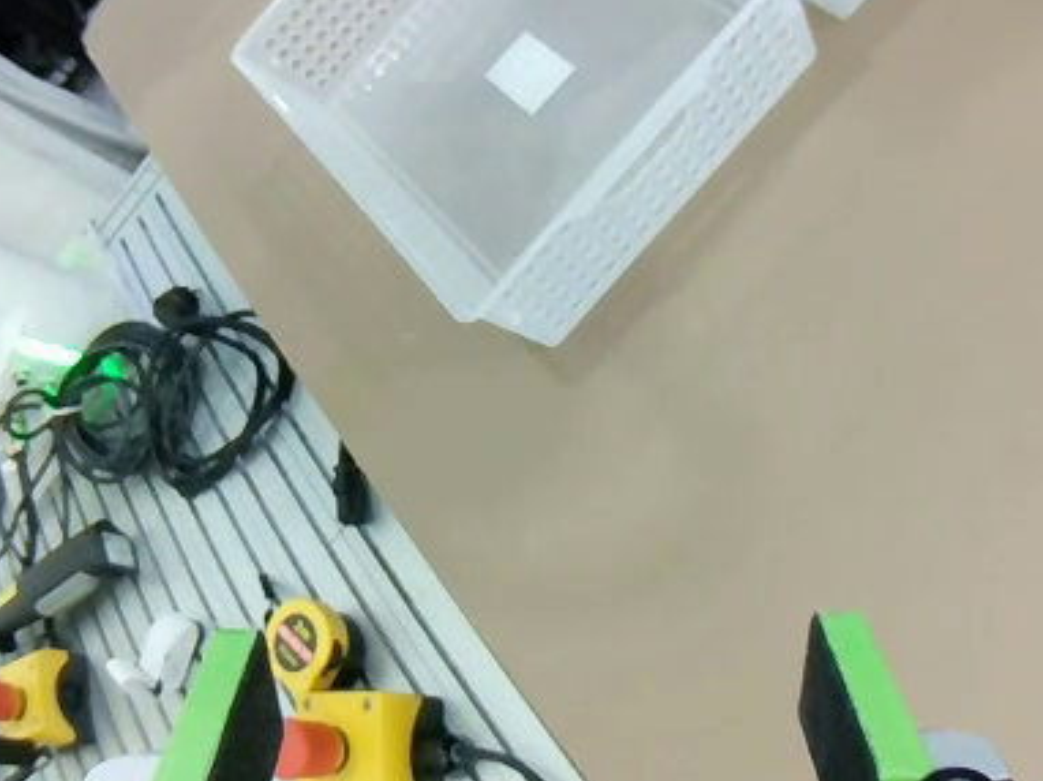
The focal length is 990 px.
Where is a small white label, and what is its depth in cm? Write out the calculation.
Location: (528, 72)
Opposite edges: (508, 97), (551, 48)
Size in the image = √((551 − 508)² + (97 − 48)²) = 65 px
True size ≈ 3.8 cm
Depth = focal length × true size / size in the image = 990 × 3.8 / 65 = 57.9 cm
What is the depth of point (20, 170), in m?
1.890
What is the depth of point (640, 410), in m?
0.444
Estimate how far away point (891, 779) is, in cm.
9.7
